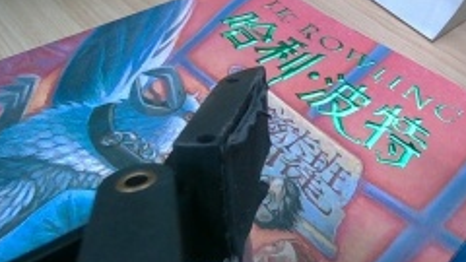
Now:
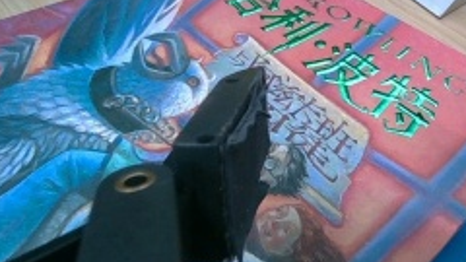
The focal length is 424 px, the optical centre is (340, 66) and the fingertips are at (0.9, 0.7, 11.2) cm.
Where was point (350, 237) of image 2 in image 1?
out of view
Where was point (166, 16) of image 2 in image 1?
[162, 51]
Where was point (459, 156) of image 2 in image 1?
[450, 185]
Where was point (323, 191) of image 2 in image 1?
[317, 224]
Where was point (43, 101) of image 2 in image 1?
[43, 141]
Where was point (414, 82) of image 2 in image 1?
[405, 111]
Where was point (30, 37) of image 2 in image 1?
[29, 77]
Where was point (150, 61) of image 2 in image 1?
[147, 96]
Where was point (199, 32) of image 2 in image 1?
[195, 66]
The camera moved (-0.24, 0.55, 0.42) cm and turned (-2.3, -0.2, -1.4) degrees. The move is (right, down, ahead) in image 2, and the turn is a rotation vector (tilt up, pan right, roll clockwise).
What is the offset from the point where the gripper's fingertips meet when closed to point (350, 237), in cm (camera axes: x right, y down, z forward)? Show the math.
Match in image 1: out of view, so can't triangulate
Depth by eye ≈ 11.8 cm
Right of the camera = (x − centre x) × depth / focal length = (350 − 340) × 11.8 / 424 = 0.3 cm
Down from the camera = (y − centre y) × depth / focal length = (237 − 66) × 11.8 / 424 = 4.8 cm
Offset = (right, down, depth) − fingertips = (0.3, 4.8, 11.8) − (0.9, 0.7, 11.2) = (-0.6, 4.1, 0.6) cm
Would the fingertips close on that exact spot? no
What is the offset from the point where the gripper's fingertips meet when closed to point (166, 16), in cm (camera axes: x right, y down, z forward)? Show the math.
Match in image 1: (162, 51)
Lens distortion: small
Without the rotation = (162, 51) rotated by (2.3, 0.2, 1.4) degrees = (164, 30)
Parallax in y = 30 − 16 = 14 px
Pixels from centre = 30 − 66 = -36 px
Depth = (focal length × move down − pixels from centre × move ahead) / parallax = (424 × 0.55 − (-36) × 0.42) / 14 = (233.2 − (-15.12)) / 14 = 248.32 / 14 = 17.7 cm
Right of the camera = (x − centre x) × depth / focal length = (166 − 340) × 17.7 / 424 = -7.3 cm
Down from the camera = (y − centre y) × depth / focal length = (16 − 66) × 17.7 / 424 = -2.1 cm
Offset = (right, down, depth) − fingertips = (-7.3, -2.1, 17.7) − (0.9, 0.7, 11.2) = (-8.2, -2.8, 6.5) cm
Would the fingertips close on that exact spot? no
